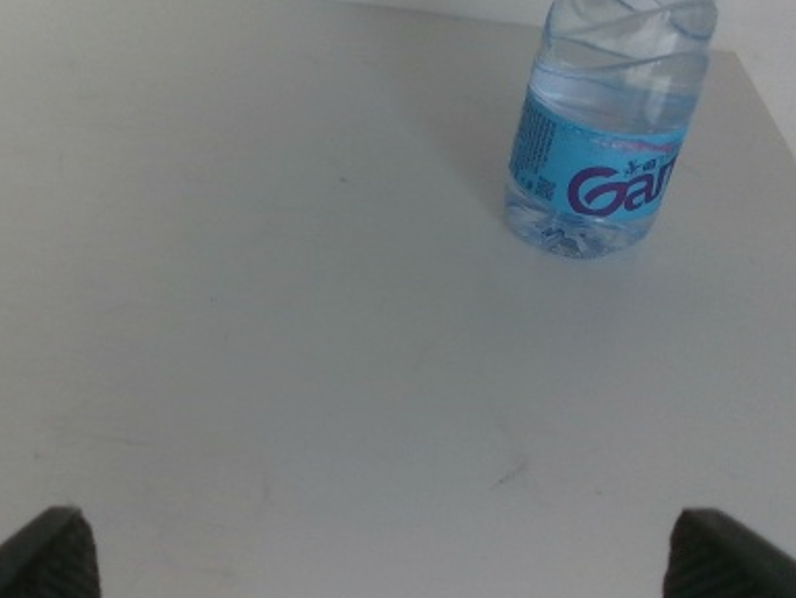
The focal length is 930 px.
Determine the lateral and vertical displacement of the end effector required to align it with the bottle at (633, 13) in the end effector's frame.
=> About 4 inches right and 2 inches up.
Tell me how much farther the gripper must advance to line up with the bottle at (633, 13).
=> Around 10 inches forward.
